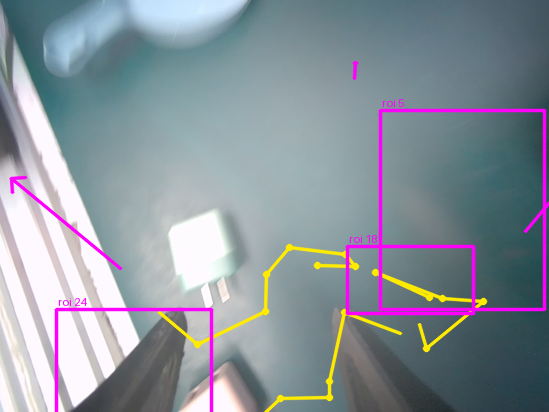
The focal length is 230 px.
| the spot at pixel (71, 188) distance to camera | 19.7 centimetres |
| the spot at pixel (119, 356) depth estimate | 18.0 centimetres |
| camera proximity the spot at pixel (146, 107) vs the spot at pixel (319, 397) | the spot at pixel (319, 397) |
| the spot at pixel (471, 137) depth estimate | 22.3 centimetres |
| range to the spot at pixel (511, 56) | 23.7 centimetres |
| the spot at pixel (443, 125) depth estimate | 22.3 centimetres |
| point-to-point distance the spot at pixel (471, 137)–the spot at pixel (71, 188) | 36.7 centimetres |
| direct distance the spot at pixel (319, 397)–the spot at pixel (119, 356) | 16.1 centimetres |
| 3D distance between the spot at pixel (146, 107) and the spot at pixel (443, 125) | 27.8 centimetres |
